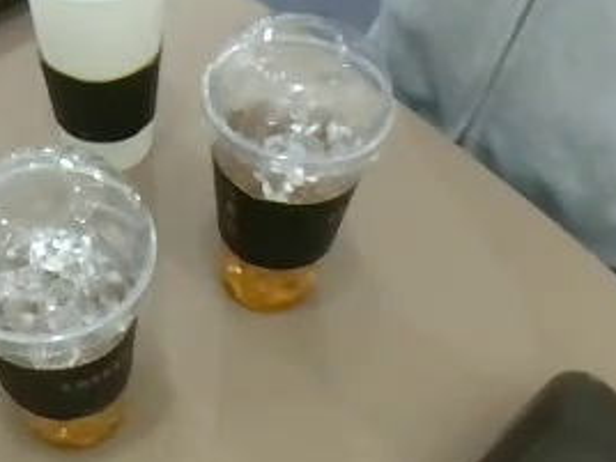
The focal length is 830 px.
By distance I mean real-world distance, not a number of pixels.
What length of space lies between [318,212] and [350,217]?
0.13 m

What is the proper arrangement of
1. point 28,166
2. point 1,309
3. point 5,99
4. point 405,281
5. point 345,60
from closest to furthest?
point 1,309
point 28,166
point 345,60
point 405,281
point 5,99

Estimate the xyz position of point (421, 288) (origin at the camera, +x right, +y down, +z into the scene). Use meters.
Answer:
(0.071, 0.035, 0.517)

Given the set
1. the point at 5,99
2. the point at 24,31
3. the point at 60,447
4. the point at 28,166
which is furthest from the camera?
the point at 24,31

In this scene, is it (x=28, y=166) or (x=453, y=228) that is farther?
(x=453, y=228)

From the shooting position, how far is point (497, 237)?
1.811ft

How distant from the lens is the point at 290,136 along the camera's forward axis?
14.35 inches

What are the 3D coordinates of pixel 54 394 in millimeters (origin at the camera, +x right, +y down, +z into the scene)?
(-112, 71, 351)

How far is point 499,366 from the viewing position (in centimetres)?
49.0

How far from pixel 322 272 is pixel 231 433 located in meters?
0.12

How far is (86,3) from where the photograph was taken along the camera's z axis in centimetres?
34.8

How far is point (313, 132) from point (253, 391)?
0.532 ft

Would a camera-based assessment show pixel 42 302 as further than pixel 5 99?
No

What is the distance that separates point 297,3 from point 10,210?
1.91 metres

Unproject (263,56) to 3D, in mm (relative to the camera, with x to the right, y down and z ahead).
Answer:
(-19, -80, 374)

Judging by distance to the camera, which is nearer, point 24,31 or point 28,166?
point 28,166

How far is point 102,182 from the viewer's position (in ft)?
1.05

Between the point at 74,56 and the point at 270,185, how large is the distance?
11.8 cm

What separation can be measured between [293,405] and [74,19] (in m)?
0.24

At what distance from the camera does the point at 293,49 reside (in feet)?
1.23

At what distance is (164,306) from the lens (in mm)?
482

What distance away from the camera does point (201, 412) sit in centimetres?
44.4

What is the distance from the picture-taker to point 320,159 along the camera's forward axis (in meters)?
0.37
